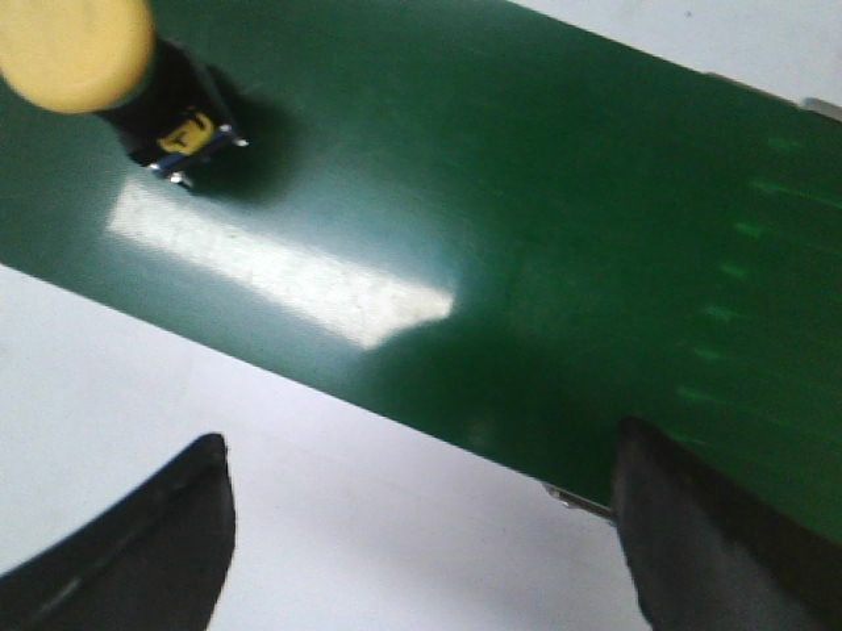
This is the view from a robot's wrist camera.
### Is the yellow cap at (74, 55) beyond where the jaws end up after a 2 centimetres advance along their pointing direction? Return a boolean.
true

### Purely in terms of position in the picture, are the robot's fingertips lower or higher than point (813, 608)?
higher

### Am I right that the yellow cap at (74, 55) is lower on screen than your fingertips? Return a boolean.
false

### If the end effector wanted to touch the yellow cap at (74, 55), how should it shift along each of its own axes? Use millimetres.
76 to the left, 71 up, 50 forward

